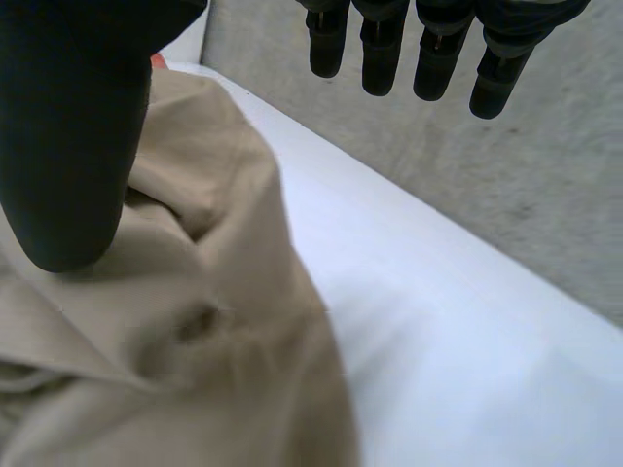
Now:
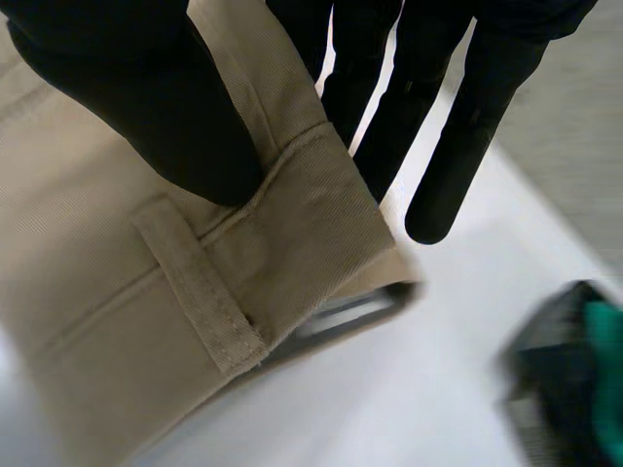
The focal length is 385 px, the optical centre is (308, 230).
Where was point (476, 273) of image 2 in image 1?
[557, 432]
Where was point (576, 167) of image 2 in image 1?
[607, 269]
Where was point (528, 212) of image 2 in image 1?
[576, 327]
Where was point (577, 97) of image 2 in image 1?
[581, 205]
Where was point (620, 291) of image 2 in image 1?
out of view
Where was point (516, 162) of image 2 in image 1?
[543, 273]
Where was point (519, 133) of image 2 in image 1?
[536, 245]
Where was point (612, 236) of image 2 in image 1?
out of view
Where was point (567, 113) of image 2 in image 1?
[576, 220]
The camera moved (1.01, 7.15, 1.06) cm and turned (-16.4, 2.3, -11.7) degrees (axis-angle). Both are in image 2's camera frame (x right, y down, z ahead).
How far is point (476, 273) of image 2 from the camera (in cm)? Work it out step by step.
Same point in image 1: (557, 432)
Lens distortion: small
Without the rotation = (557, 432) rotated by (16.4, -2.3, 11.7) degrees = (481, 342)
Disparity in y = 342 - 273 = 69 px
Pixels from centre = 342 - 230 = 112 px
Depth = (focal length · move down - pixels from centre · move ahead) / disparity = (385 · 7.15 - 112 · 1.06) / 69 = (2752.75 - 118.72) / 69 = 2634.03 / 69 = 38.2 cm
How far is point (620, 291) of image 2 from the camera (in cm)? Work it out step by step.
Same point in image 1: out of view, so can't triangulate
Depth by eye ≈ 55.9 cm
